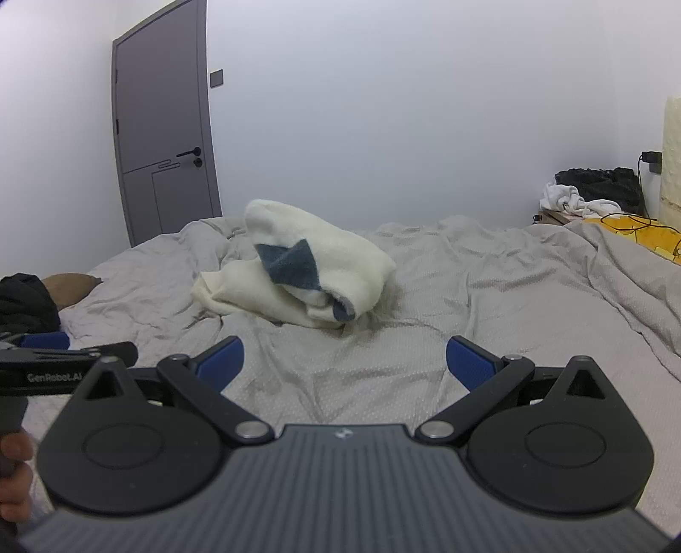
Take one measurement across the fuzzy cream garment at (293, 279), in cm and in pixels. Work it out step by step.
Real span ~ 18.6 cm
Edge pixels: (275, 320), (320, 219)
Apparent span = sqrt((320 - 275)**2 + (320 - 219)**2) = 111 px
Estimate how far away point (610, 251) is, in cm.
52.5
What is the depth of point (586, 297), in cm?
48.2
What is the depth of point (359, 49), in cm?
115.5
